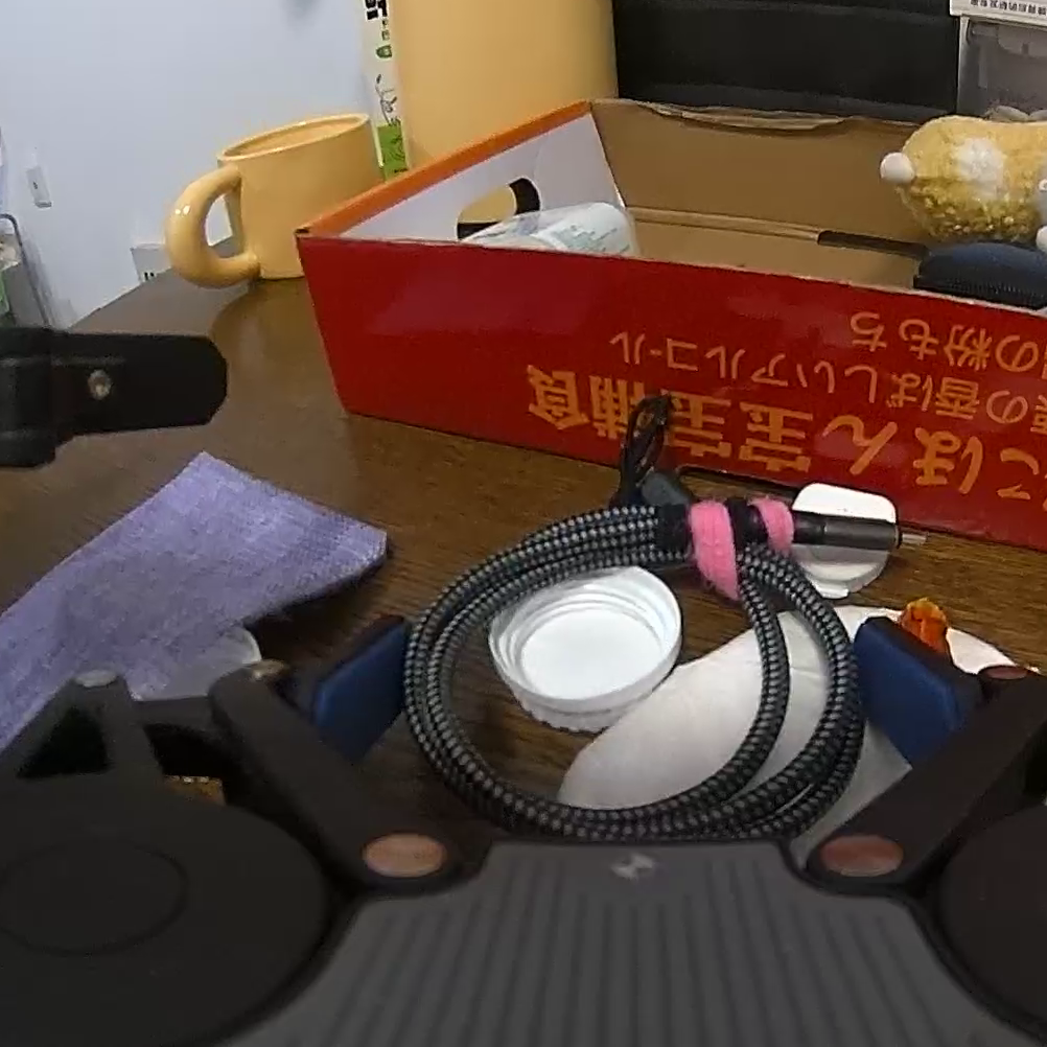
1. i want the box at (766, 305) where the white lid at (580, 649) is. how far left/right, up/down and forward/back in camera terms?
Left by 1.7 inches, then down by 3.0 inches, then back by 1.0 inches
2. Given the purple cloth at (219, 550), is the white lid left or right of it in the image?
Right
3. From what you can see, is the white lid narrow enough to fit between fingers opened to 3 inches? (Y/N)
Y
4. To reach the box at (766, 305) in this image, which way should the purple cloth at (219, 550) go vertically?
Up
